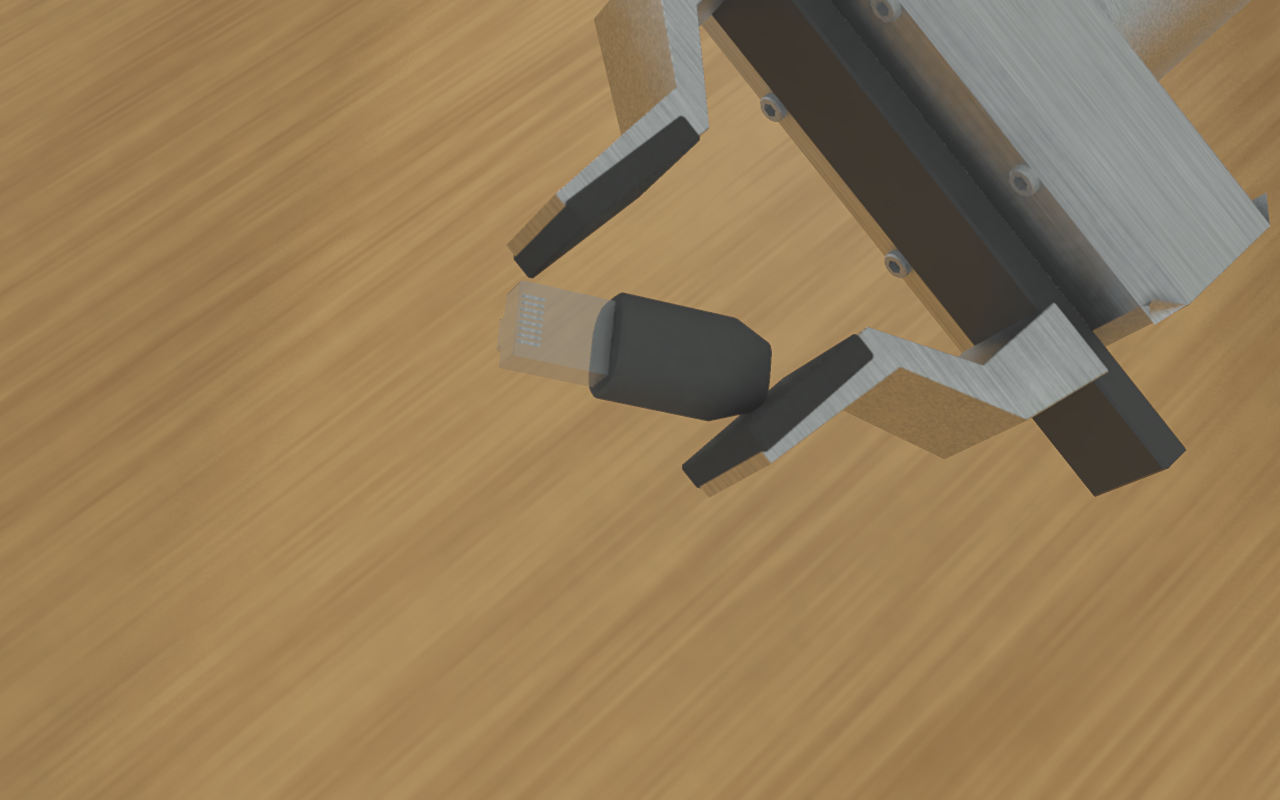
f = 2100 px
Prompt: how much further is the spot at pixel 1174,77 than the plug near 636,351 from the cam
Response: Roughly 8.0 inches.

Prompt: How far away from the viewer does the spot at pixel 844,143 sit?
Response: Roughly 13.3 inches.

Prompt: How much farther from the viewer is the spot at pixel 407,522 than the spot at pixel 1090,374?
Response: Roughly 3.7 inches.

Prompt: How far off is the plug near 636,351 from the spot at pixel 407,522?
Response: Roughly 5.0 inches.

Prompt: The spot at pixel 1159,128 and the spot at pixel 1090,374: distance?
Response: Roughly 1.6 inches.

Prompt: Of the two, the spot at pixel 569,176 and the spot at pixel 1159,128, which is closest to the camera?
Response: The spot at pixel 1159,128.

